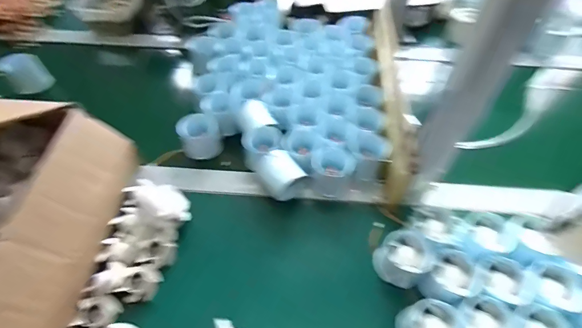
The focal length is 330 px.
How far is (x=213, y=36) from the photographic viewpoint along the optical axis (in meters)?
0.658

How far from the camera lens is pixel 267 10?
71.6 cm

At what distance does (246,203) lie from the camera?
487 millimetres

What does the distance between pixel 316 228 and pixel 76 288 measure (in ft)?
1.097

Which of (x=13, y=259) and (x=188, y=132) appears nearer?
(x=13, y=259)

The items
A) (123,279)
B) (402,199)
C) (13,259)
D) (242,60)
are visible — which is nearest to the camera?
(13,259)

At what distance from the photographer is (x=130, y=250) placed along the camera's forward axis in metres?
0.434

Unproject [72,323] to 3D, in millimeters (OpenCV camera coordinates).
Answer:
(-249, 182, 380)

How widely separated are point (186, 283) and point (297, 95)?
337 millimetres

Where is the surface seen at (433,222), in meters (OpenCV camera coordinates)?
(0.184, 0.075, 0.431)

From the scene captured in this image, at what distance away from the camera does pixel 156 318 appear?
1.389ft

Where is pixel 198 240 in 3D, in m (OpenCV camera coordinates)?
(-0.125, 0.103, 0.453)

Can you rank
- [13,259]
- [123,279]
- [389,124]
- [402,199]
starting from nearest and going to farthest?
1. [13,259]
2. [123,279]
3. [402,199]
4. [389,124]

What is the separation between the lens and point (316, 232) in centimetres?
54.8

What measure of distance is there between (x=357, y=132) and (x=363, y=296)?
272 millimetres

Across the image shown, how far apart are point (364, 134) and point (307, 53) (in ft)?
0.731

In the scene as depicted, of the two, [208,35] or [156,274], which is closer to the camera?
[156,274]

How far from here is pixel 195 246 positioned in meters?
0.452

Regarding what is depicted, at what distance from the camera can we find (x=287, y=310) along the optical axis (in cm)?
53.5

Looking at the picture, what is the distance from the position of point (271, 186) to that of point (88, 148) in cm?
24.1

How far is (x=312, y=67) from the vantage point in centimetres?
61.4

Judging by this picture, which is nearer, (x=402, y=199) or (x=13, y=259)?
(x=13, y=259)

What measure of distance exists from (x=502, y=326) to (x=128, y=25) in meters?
0.880
